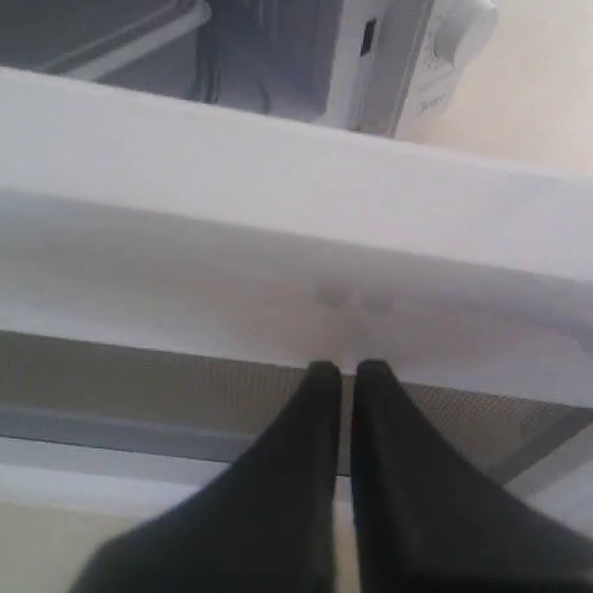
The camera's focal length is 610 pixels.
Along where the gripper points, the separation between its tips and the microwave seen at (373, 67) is 11.4 inches.
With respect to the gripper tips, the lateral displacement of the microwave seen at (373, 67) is 0.3 inches right.
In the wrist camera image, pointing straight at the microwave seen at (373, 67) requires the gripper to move up.
